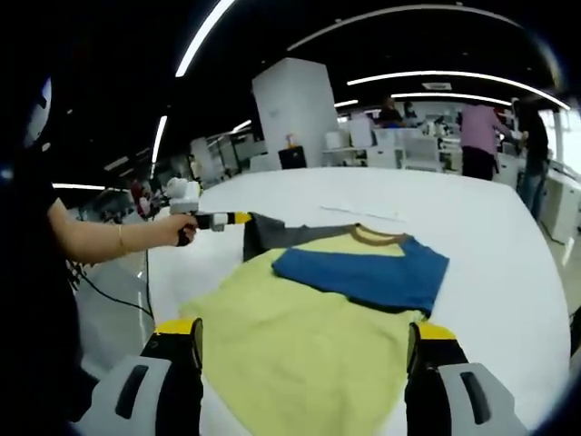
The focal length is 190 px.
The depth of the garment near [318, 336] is 0.227 meters.
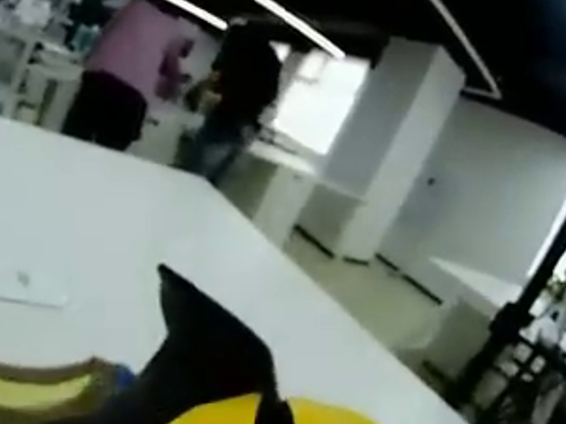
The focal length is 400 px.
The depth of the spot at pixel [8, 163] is 0.502 meters.
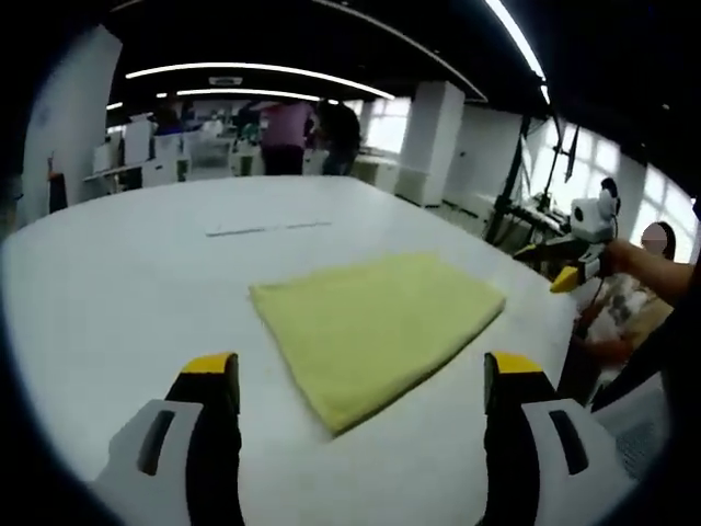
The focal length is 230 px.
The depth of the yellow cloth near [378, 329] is 0.274 meters.
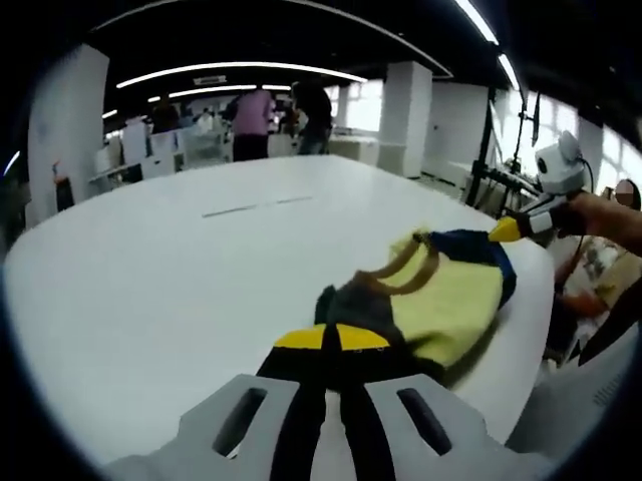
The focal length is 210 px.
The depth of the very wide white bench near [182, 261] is 0.273 meters.
